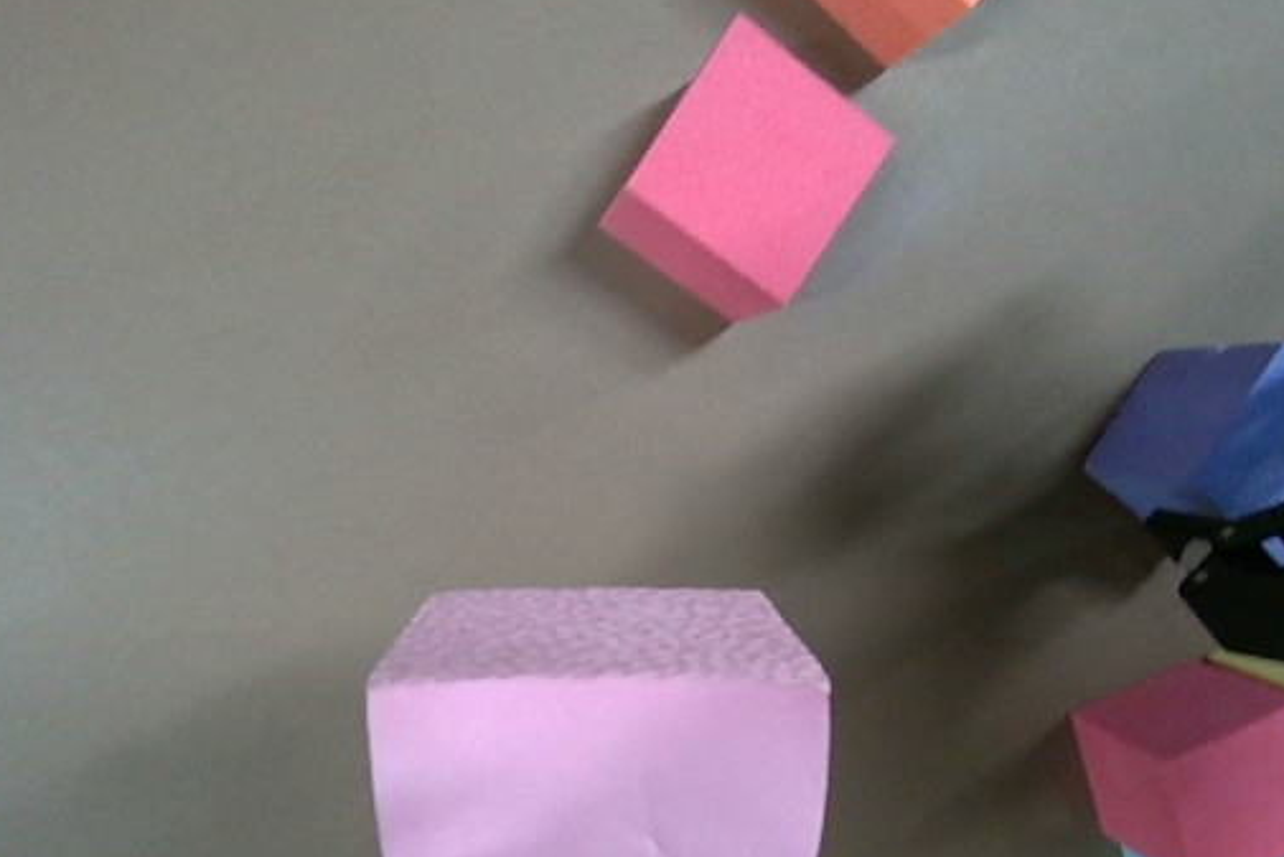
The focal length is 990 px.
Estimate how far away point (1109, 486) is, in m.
0.383
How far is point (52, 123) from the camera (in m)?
0.302
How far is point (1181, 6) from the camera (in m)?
0.370
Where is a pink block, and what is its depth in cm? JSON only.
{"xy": [764, 156], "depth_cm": 28.9}
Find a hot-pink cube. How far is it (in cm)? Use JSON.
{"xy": [1198, 754], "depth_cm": 35.6}
